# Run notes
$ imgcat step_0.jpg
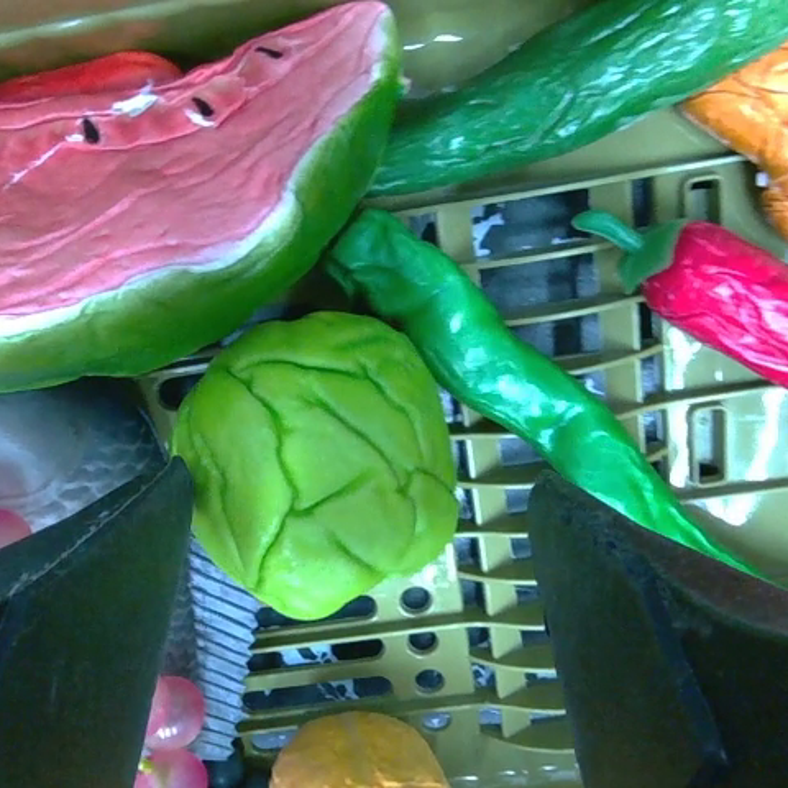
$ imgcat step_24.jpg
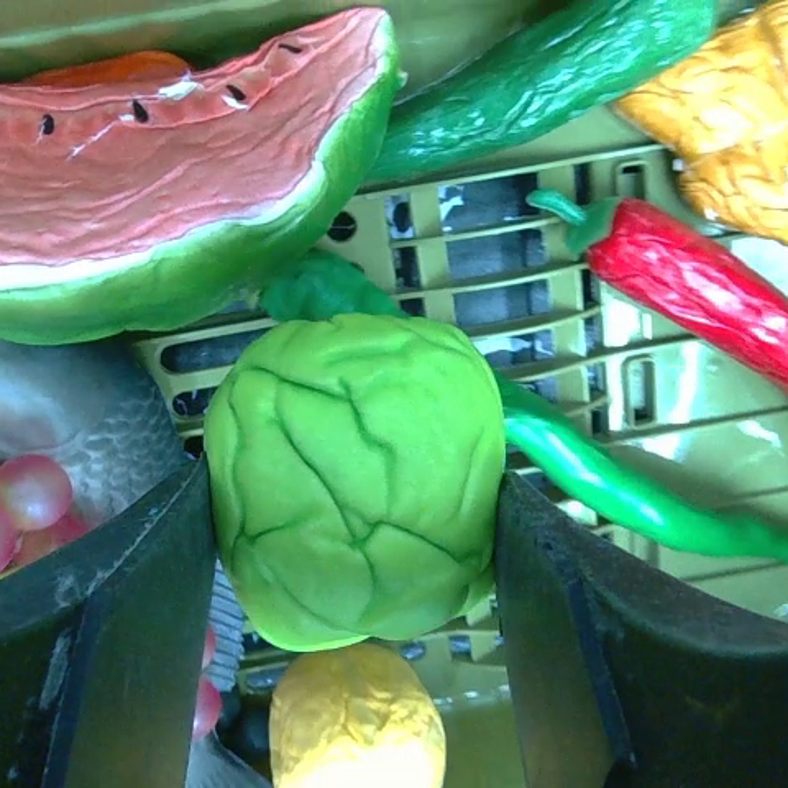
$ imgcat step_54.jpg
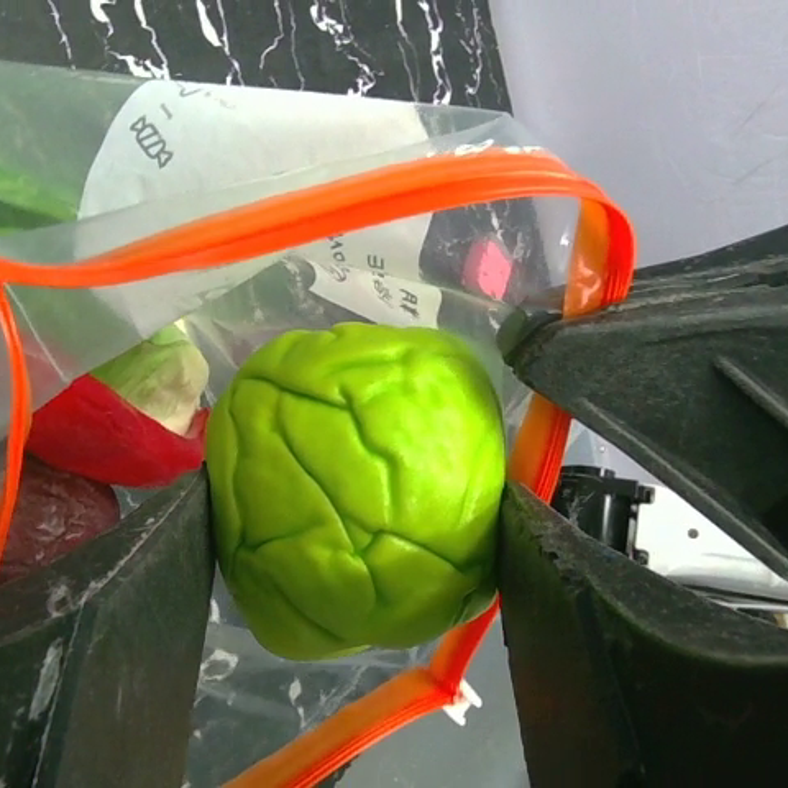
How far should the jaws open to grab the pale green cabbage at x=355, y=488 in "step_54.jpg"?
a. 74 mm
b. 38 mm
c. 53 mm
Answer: c
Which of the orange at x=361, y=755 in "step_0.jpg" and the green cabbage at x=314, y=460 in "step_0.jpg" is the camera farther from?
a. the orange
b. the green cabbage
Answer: a
